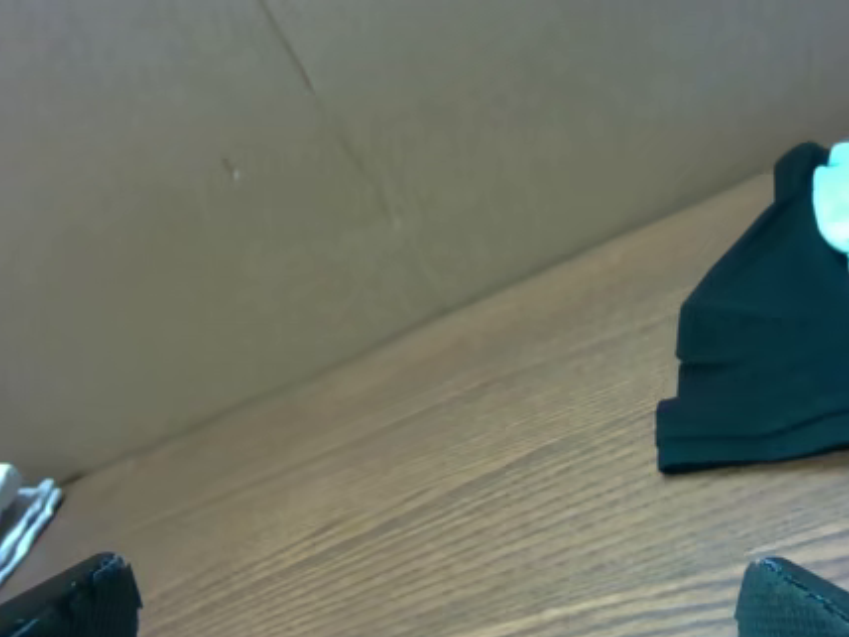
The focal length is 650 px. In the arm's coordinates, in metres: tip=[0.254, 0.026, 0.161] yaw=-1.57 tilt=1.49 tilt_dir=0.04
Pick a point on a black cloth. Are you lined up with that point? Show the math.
Black cloth: pixel (814, 376)
Where the gripper would land if lowered vertically: below the image
Error right in the image ≈ 0.125 m
Error up in the image ≈ 0.210 m
Image right, in the arm's axes = (cos(yaw), sin(yaw)) = (cos(-1.57), sin(-1.57)) = (0.001, -1.000)
Image up, in the arm's axes = (-sin(yaw), cos(yaw)) = (1.000, 0.001)
Move = error right * image right + error up * image up = 0.125 * (0.001, -1.000) + 0.210 * (1.000, 0.001) = (0.210, -0.125) m
Target = tip + move = (0.254, 0.026) + (0.210, -0.125) = (0.464, -0.099) m
Distance to move = sqrt(0.210^2 + (-0.125)^2) = 0.244 m
Lined up (within 0.02 m)? 0.244 >= 0.02, so no
